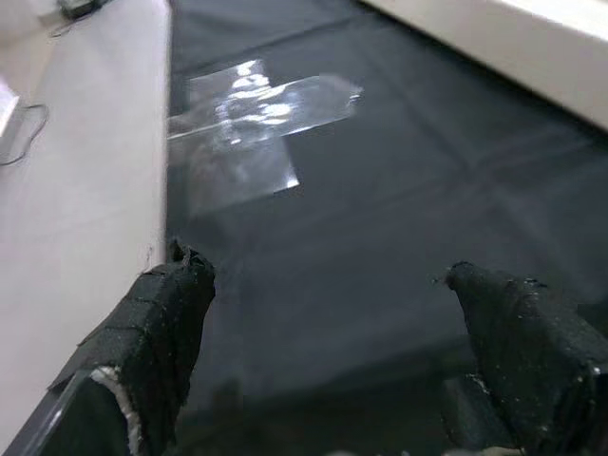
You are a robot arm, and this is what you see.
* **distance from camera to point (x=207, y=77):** 312 millimetres
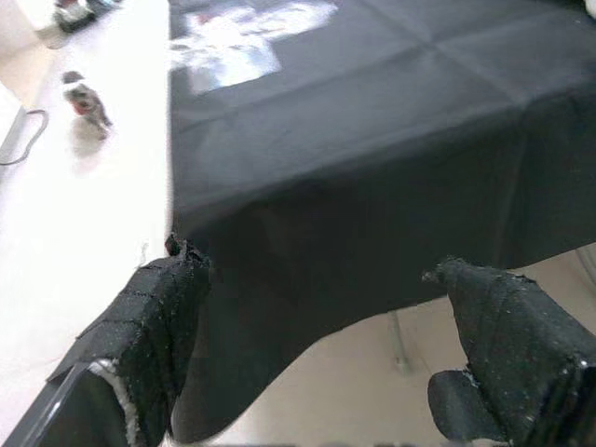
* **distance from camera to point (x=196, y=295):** 90 millimetres
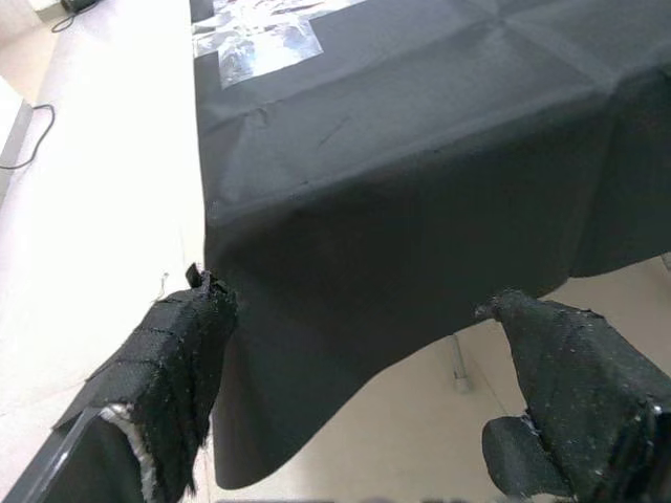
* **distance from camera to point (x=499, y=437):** 85 millimetres
